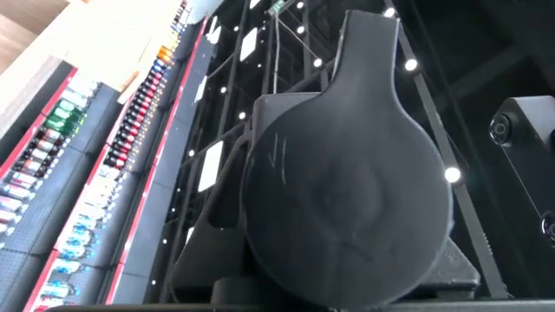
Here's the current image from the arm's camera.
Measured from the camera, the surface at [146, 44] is eight hundred fifteen millimetres away.
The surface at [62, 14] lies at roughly five hundred seventy millimetres from the camera.
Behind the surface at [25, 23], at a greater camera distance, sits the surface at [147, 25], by one hundred seventy-four millimetres.
